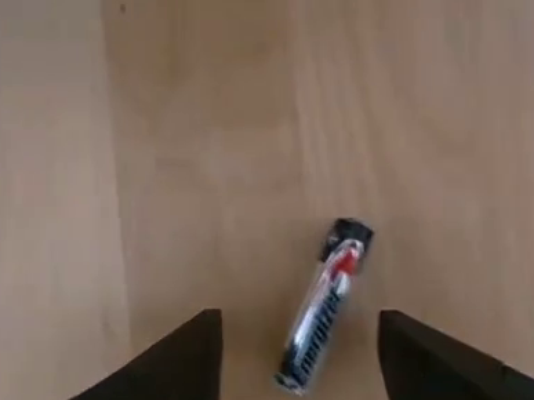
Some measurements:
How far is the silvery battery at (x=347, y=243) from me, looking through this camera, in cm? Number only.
11.3
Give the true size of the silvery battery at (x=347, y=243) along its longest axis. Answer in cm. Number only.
4.5
